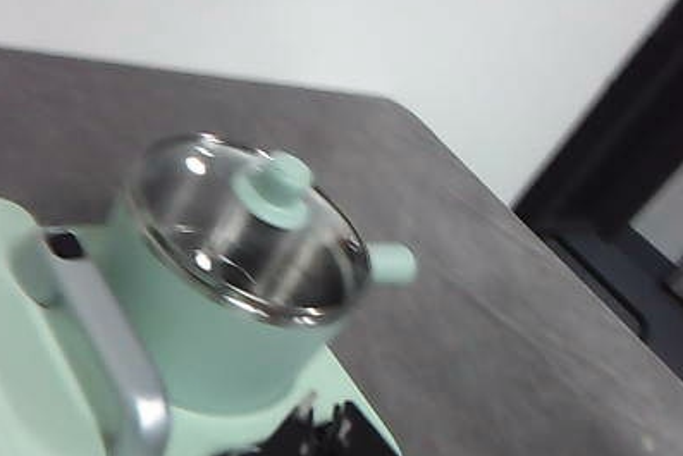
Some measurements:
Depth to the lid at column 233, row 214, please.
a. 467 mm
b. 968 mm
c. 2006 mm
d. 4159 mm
a
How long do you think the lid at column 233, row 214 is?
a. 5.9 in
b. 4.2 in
a
